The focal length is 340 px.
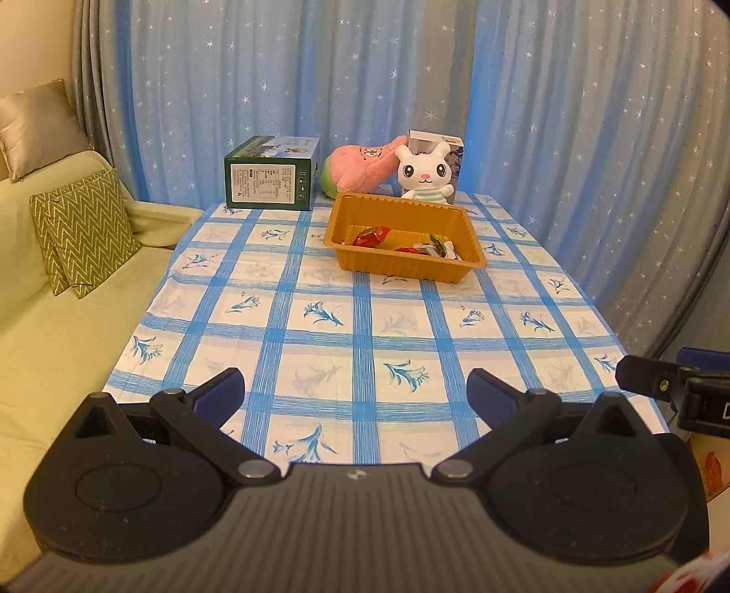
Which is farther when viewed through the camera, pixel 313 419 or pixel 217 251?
pixel 217 251

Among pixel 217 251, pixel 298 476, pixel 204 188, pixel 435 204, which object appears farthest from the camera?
pixel 204 188

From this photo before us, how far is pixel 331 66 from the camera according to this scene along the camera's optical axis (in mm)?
883

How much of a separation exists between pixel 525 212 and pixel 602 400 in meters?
1.089

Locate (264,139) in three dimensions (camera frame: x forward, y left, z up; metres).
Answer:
(0.858, 0.254, 0.412)

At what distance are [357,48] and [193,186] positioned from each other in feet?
2.766

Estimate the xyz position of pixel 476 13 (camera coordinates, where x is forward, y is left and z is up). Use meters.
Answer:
(0.709, -0.353, 0.808)

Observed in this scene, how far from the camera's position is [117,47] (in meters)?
0.864

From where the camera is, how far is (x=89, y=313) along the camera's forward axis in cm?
87.3

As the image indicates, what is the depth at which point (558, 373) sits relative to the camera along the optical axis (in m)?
0.428

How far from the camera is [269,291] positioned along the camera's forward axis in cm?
53.0

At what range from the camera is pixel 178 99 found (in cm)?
102.8

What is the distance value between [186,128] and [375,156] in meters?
0.820

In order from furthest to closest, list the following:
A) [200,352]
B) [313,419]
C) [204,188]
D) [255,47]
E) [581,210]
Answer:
[204,188], [581,210], [255,47], [200,352], [313,419]

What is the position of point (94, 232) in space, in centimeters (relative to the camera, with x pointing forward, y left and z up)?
(95.5, 94.6, 20.4)

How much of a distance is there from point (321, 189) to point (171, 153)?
2.529ft

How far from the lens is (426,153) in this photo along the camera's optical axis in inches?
30.05

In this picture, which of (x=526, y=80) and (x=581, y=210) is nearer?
(x=526, y=80)

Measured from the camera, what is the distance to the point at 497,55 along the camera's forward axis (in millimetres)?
775

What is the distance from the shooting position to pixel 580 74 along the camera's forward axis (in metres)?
0.696

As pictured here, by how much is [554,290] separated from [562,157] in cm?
54.3

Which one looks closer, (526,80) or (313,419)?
(313,419)

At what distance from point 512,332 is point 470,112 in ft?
2.412
